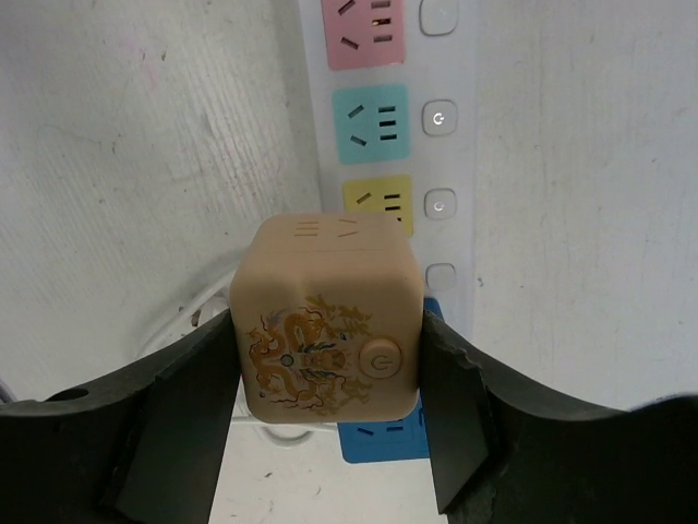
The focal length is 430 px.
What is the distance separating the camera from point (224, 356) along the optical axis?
121 millimetres

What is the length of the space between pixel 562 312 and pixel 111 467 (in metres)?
0.281

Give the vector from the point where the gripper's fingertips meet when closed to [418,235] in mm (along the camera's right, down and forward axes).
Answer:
(42, -34, 74)

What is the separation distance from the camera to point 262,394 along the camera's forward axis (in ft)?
0.427

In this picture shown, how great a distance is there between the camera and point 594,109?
224 mm

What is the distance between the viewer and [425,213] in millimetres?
218

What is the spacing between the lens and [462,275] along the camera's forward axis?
0.771 feet

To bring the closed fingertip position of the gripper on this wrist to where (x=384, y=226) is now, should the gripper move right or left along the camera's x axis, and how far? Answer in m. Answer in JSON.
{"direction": "right", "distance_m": 0.019}

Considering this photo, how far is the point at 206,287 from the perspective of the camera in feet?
0.859

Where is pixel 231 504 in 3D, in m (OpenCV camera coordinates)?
(-0.104, 0.208, 0.372)

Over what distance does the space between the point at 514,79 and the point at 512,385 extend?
0.188m

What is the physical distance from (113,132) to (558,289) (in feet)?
0.918

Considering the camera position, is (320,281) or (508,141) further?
(508,141)

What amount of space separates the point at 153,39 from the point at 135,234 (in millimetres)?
108

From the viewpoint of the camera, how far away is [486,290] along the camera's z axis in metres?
0.274

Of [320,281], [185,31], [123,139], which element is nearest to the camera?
[320,281]

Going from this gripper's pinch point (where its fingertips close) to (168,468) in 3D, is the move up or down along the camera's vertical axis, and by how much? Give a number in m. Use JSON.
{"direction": "down", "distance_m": 0.024}

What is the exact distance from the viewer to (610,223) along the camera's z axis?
0.253 metres

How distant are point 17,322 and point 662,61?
0.411m

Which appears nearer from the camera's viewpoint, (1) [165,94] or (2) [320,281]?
(2) [320,281]

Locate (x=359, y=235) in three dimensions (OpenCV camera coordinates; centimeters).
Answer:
(0.3, -1.1, 14.5)

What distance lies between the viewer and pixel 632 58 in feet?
0.698

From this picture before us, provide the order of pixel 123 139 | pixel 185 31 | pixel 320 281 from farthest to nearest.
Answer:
pixel 123 139 > pixel 185 31 > pixel 320 281

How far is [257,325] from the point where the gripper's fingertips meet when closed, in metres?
0.033

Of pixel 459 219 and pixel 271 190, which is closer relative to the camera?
pixel 459 219

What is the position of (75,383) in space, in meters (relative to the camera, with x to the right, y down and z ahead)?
(-0.199, 0.084, 0.307)

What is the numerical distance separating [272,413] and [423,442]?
0.350 ft
